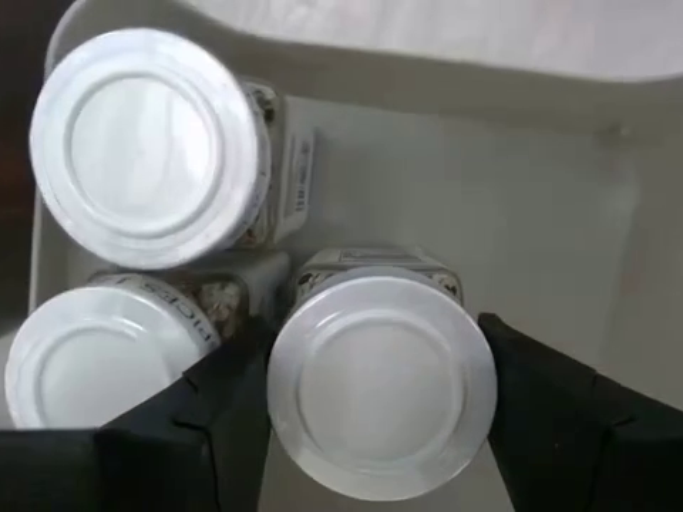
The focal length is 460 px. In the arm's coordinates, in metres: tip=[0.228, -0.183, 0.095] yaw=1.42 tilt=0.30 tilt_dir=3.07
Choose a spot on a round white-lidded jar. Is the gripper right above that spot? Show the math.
Round white-lidded jar: pixel (383, 377)
Where the gripper would land: (371, 340)
Offset right in the picture: about 0.001 m
Offset up in the picture: about -0.002 m
Picture right, in the arm's axes = (cos(yaw), sin(yaw)) = (cos(1.42), sin(1.42)) = (0.150, 0.989)
Picture up, in the arm's axes = (-sin(yaw), cos(yaw)) = (-0.989, 0.150)
Move = offset right * picture right + offset up * picture up = 0.001 * (0.150, 0.989) + (-0.002) * (-0.989, 0.150) = (0.002, 0.001) m
Goal = tip + move = (0.228, -0.183) + (0.002, 0.001) = (0.230, -0.182) m
Distance to move = sqrt(0.002^2 + 0.001^2) = 0.002 m
Lined up (within 0.02 m)? 0.002 < 0.02, so yes
